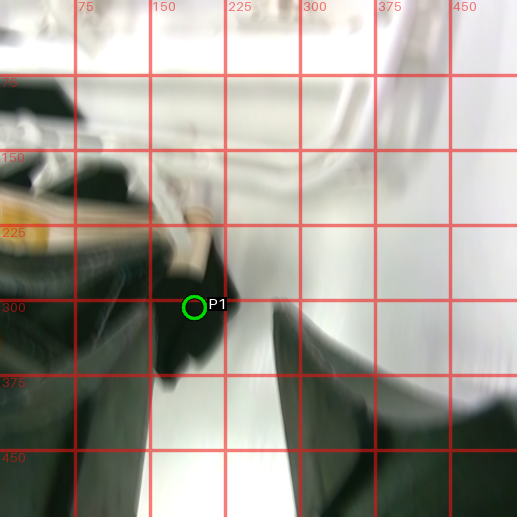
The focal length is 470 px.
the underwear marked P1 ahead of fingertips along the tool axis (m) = 0.056
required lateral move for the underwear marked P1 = left
